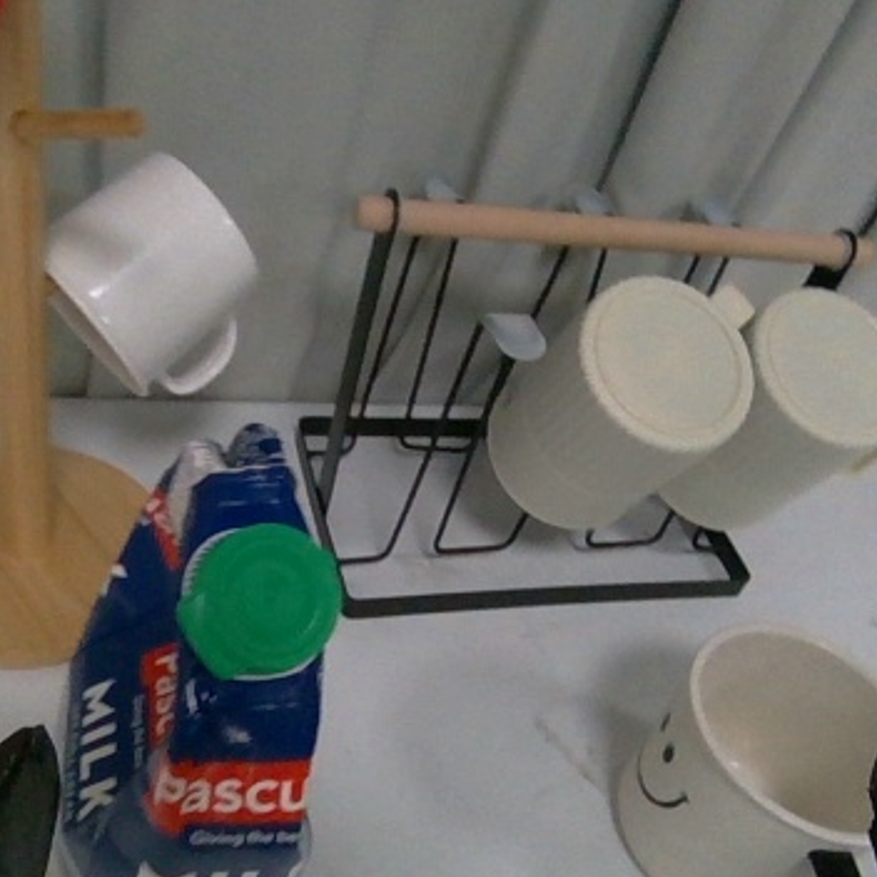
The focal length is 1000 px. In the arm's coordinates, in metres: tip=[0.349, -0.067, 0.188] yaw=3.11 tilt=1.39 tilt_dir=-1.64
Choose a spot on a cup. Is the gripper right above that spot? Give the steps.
Cup: pixel (148, 262)
Going straight down, the gripper lands: below the image
Gap right in the image ~ -0.067 m
Gap up in the image ~ 0.269 m
Image right, in the arm's axes = (cos(yaw), sin(yaw)) = (cos(3.11), sin(3.11)) = (-1.000, 0.032)
Image up, in the arm's axes = (-sin(yaw), cos(yaw)) = (-0.032, -1.000)
Move = gap right * image right + gap up * image up = -0.067 * (-1.000, 0.032) + 0.269 * (-0.032, -1.000) = (0.058, -0.271) m
New position = tip + move = (0.349, -0.067) + (0.058, -0.271) = (0.407, -0.338) m
Length of the move = sqrt(0.058**2 + (-0.271)**2) = 0.277 m
Lined up (within 0.02 m)? 0.277 >= 0.02, so no
